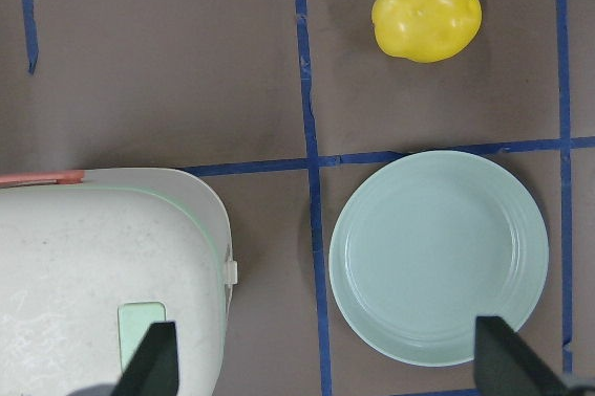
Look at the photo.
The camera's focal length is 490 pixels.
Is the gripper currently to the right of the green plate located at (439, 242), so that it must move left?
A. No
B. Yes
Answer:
A
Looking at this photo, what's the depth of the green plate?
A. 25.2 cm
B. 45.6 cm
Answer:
B
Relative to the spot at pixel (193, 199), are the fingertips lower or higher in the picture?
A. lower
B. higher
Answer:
A
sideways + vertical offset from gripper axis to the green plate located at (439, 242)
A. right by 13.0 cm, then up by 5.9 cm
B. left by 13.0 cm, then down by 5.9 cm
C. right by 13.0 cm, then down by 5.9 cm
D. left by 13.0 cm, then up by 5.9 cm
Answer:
C
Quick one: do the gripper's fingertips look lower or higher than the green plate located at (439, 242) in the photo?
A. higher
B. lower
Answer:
B
